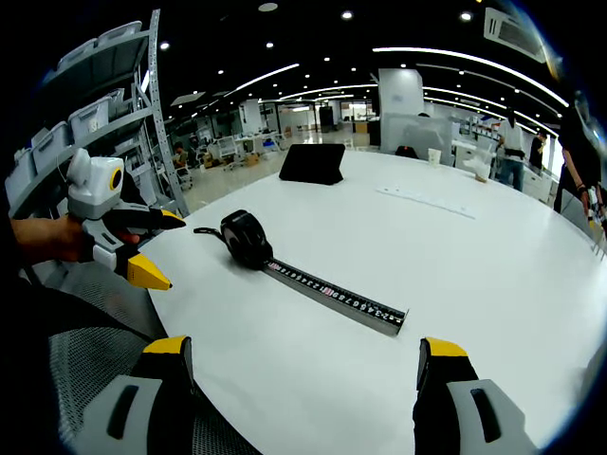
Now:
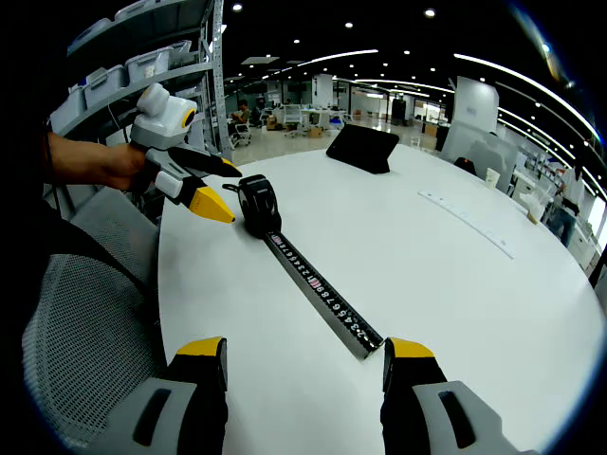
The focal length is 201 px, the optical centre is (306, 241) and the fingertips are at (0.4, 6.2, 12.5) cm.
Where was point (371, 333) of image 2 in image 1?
[393, 312]
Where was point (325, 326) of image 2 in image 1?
[352, 322]
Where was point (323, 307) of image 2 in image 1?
[344, 308]
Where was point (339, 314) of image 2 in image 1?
[360, 308]
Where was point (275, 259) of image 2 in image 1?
[280, 283]
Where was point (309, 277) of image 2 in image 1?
[321, 288]
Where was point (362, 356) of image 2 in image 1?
[394, 333]
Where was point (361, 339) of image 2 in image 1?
[388, 320]
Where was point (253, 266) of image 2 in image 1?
[263, 296]
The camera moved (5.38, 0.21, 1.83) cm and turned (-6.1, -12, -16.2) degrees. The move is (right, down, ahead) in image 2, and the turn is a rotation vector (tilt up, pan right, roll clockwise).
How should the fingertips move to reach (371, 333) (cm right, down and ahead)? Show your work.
Match in image 1: (393, 312)
Lens distortion: noticeable, but triangulation still works here
Corrected for the turn = (393, 312) rotated by (6.1, 12, 16.2) degrees = (420, 324)
Parallax in x = 420 − 371 = 49 px
Pixels from centre = 420 − 306 = 114 px
Depth = (focal length × move right − pixels from centre × move ahead) ÷ parallax = (201 × 5.38 − 114 × 1.83) ÷ 49 = (1081.38 − 208.62) ÷ 49 = 872.76 ÷ 49 = 17.8 cm
Right of the camera ≈ 6.5 cm
Down from the camera ≈ 9.2 cm
Offset = (right, down, depth) − fingertips = (6.5, 9.2, 17.8) − (0.4, 6.2, 12.5) = (6.1, 3.0, 5.3) cm
Is that point where the fingertips would close? no
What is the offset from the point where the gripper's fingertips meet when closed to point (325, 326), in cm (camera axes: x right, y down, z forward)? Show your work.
Match in image 1: (352, 322)
Lens distortion: small
Corrected for the turn = (352, 322) rotated by (6.1, 12, 16.2) degrees = (373, 318)
Parallax in x = 373 − 325 = 48 px
Pixels from centre = 373 − 306 = 67 px
Depth = (focal length × move right − pixels from centre × move ahead) ÷ parallax = (201 × 5.38 − 67 × 1.83) ÷ 48 = (1081.38 − 122.61) ÷ 48 = 958.77 ÷ 48 = 20.0 cm
Right of the camera ≈ 2.1 cm
Down from the camera ≈ 9.1 cm
Offset = (right, down, depth) − fingertips = (2.1, 9.1, 20.0) − (0.4, 6.2, 12.5) = (1.7, 2.9, 7.5) cm
Is that point where the fingertips would close? no
